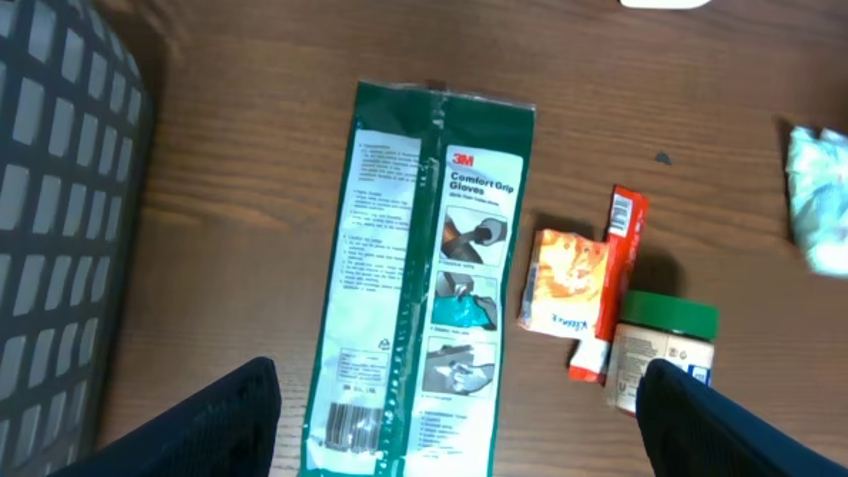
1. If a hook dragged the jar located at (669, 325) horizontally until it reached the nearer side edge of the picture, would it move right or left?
right
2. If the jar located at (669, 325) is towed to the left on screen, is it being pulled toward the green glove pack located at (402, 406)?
yes
